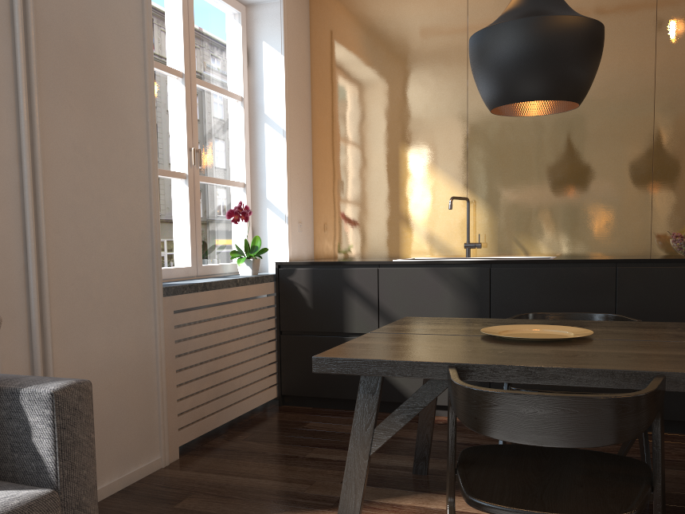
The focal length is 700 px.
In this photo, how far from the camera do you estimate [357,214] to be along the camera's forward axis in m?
4.82

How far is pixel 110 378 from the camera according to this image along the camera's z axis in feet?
9.12

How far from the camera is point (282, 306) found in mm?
4247

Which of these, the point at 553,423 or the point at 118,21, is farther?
the point at 118,21

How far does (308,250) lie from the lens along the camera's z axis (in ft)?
15.8

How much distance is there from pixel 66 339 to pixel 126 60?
3.87 feet

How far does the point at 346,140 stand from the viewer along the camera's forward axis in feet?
15.8

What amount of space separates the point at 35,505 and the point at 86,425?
9.5 inches

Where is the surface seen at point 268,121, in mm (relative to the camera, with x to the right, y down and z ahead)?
(-471, -849, 4498)

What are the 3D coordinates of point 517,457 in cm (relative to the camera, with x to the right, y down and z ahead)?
(48, 54, 190)

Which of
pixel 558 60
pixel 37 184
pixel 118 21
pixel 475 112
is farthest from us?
pixel 475 112

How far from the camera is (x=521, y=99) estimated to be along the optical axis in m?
2.19

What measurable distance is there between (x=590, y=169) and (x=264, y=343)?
7.31 feet

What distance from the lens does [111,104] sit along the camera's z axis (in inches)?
112

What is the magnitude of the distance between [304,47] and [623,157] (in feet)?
7.03

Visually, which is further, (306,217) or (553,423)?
(306,217)

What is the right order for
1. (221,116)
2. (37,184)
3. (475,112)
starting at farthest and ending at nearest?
(221,116) → (475,112) → (37,184)

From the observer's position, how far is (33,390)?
5.63 ft

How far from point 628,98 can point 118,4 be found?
292cm

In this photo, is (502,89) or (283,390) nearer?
(502,89)

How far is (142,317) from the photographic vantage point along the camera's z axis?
2.99m

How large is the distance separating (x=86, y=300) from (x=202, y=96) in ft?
167

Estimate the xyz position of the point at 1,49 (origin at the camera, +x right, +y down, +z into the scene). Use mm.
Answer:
(-1109, -671, 2307)
